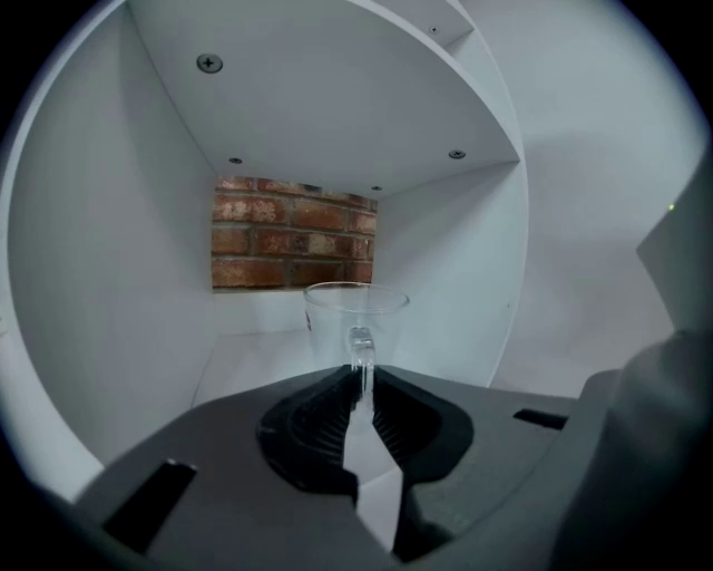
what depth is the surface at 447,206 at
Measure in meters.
0.168 meters.

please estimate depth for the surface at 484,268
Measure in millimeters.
139 millimeters.

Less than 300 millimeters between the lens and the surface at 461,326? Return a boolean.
True

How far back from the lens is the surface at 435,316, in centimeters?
19.2 centimeters.

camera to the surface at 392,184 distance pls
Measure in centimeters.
20.9 centimeters.

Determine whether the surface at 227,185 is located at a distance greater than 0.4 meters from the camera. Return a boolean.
False

